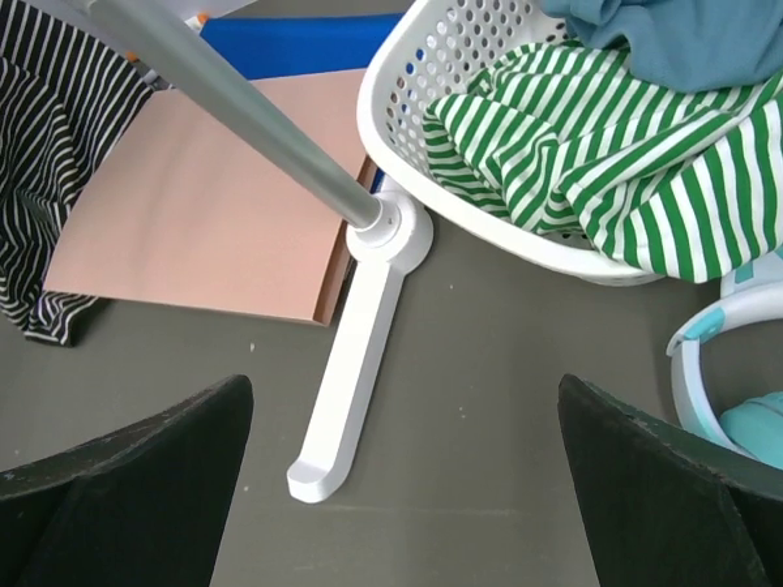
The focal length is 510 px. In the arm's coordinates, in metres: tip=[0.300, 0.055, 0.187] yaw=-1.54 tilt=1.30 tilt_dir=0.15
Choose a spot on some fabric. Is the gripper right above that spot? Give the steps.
Fabric: at (683, 185)
Going straight down, the gripper lands at: (526, 459)
Gap right in the image ≈ 0.094 m
Gap up in the image ≈ 0.090 m
Image right, in the arm's axes = (cos(yaw), sin(yaw)) = (cos(-1.54), sin(-1.54)) = (0.031, -1.000)
Image up, in the arm's axes = (-sin(yaw), cos(yaw)) = (1.000, 0.031)
Move = gap right · image right + gap up · image up = 0.094 · (0.031, -1.000) + 0.090 · (1.000, 0.031) = (0.093, -0.091) m
Target = tip + move = (0.300, 0.055) + (0.093, -0.091) = (0.393, -0.036) m
Length of the move = √(0.093² + (-0.091)²) = 0.130 m
Lined up (within 0.02 m)? 0.130 ≥ 0.02, so no
